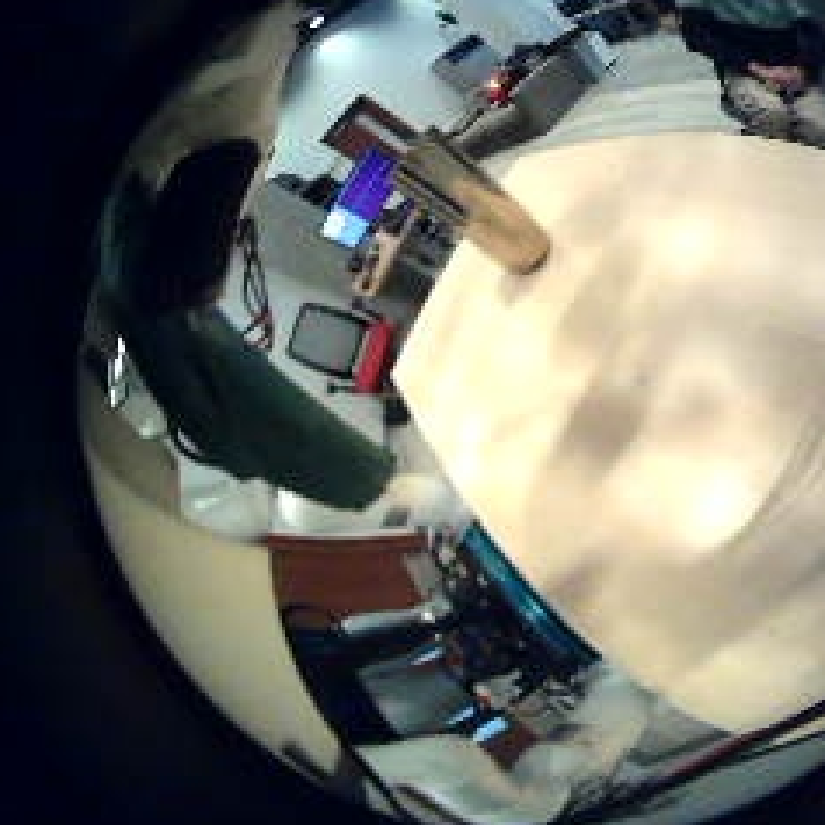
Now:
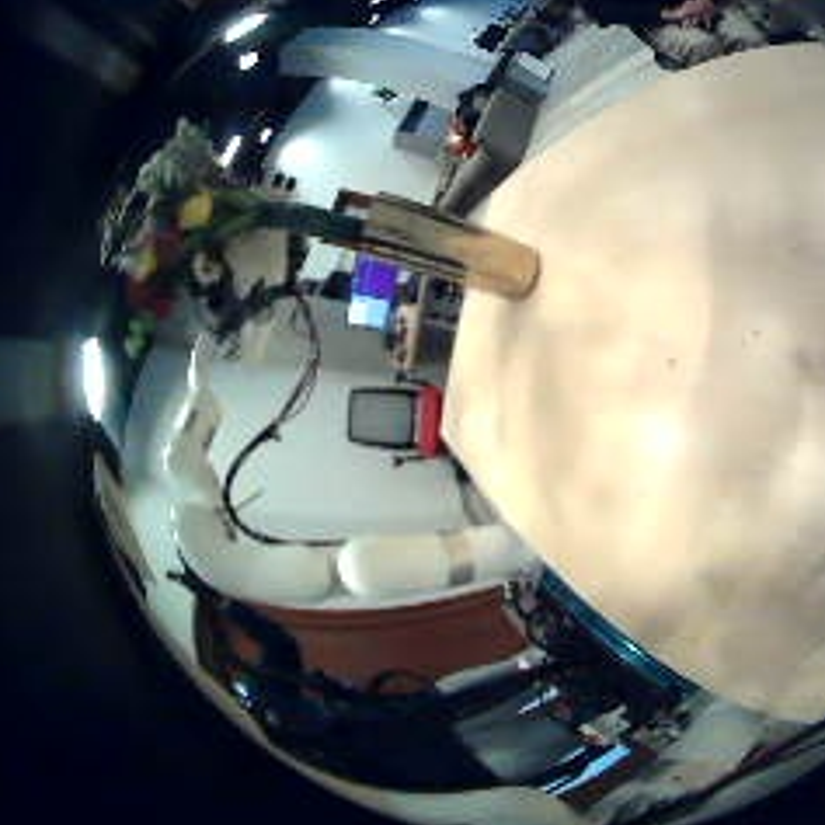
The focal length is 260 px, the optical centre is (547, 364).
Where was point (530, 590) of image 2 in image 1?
[452, 543]
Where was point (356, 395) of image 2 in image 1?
[307, 310]
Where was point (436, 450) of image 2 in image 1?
[372, 387]
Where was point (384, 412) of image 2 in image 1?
[330, 335]
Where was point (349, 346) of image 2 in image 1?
[313, 258]
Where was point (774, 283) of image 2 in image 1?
[742, 349]
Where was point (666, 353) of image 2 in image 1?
[638, 372]
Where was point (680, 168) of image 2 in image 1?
[705, 222]
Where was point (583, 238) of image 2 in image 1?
[597, 243]
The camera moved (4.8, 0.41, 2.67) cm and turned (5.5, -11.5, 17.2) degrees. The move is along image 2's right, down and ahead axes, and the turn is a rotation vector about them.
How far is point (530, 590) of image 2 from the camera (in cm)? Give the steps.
Match in image 1: (452, 543)
Lens distortion: too large to triangulate
Depth by eye ≈ 38.3 cm
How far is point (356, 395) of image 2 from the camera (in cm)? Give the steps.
Match in image 1: (307, 310)
Lens distortion: too large to triangulate
Depth by eye ≈ 161.1 cm
